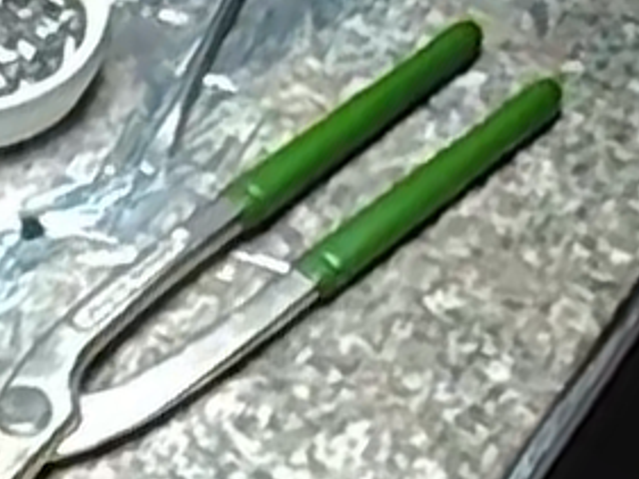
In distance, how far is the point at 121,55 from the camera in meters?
0.456

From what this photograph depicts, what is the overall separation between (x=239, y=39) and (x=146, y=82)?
0.032 meters

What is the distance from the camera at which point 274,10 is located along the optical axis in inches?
18.50

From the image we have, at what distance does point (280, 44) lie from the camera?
1.518 ft

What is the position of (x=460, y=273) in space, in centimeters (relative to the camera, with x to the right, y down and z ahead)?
(3.7, 0.9, 41.4)

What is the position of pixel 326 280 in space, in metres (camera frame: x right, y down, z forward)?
(0.002, 0.010, 0.401)

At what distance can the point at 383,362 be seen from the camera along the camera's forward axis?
39.6 centimetres

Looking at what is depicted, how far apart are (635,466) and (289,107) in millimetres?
574

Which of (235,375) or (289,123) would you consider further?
(289,123)

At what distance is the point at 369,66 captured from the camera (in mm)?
458

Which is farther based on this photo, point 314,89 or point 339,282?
point 314,89

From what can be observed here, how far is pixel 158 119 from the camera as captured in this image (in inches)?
17.37

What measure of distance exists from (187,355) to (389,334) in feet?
0.169

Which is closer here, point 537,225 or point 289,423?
point 289,423

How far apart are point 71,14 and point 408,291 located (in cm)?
12.4

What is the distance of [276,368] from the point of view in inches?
15.45

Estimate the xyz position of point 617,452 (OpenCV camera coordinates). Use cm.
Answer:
(18.0, 12.9, 95.6)

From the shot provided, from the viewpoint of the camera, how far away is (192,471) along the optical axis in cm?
37.4

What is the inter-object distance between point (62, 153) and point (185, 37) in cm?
5.5

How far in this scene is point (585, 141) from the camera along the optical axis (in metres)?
0.445

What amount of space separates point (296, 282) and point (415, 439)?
0.173 ft
